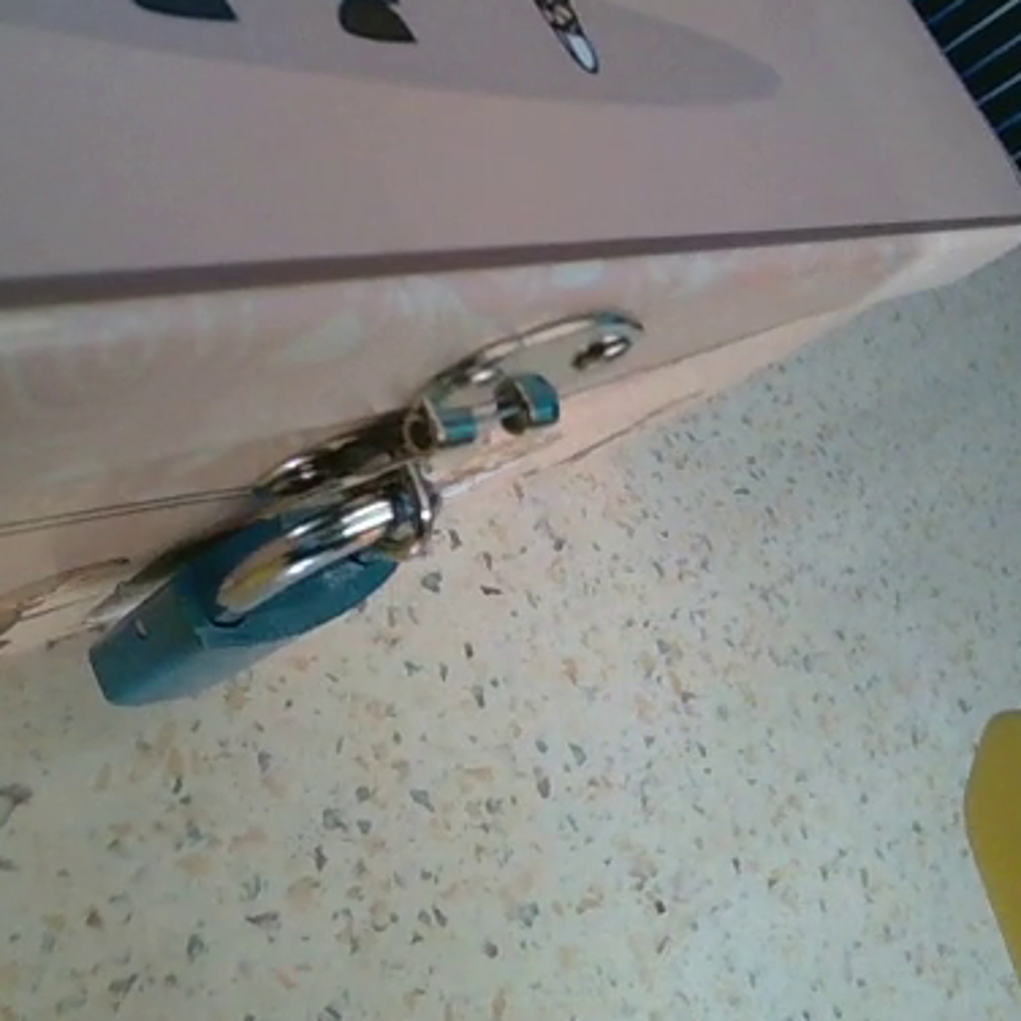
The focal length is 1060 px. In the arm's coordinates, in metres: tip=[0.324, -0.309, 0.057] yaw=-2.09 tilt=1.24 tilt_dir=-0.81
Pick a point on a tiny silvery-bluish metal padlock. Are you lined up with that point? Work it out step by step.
Tiny silvery-bluish metal padlock: at (340, 511)
Where the gripper would land, going straight down: (197, 861)
Error right in the picture: about -0.018 m (measured in the arm's xy plane; from this camera angle, the point appears right of the landing spot)
Error up in the picture: about 0.014 m
Picture right, in the arm's axes = (cos(yaw), sin(yaw)) = (cos(-2.09), sin(-2.09)) = (-0.496, -0.868)
Picture up, in the arm's axes = (-sin(yaw), cos(yaw)) = (0.868, -0.496)
Move = error right * picture right + error up * picture up = -0.018 * (-0.496, -0.868) + 0.014 * (0.868, -0.496) = (0.021, 0.009) m
Target = tip + move = (0.324, -0.309) + (0.021, 0.009) = (0.345, -0.300) m
Length of the move = sqrt(0.021^2 + 0.009^2) = 0.023 m
Lined up (within 0.02 m)? 0.023 >= 0.02, so no
